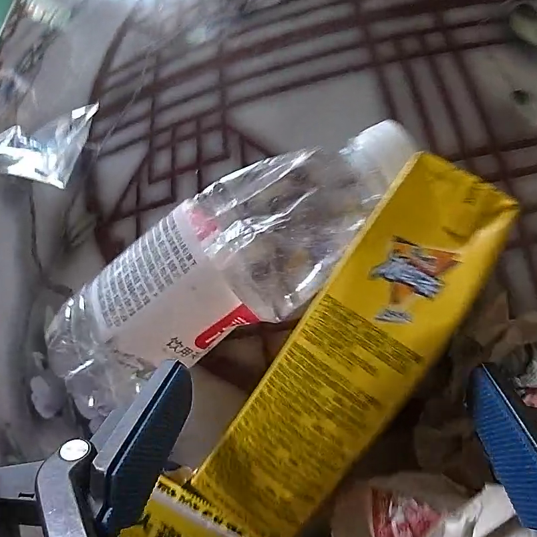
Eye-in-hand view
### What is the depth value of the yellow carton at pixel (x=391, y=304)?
0.11 m

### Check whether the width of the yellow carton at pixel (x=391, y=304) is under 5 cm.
yes

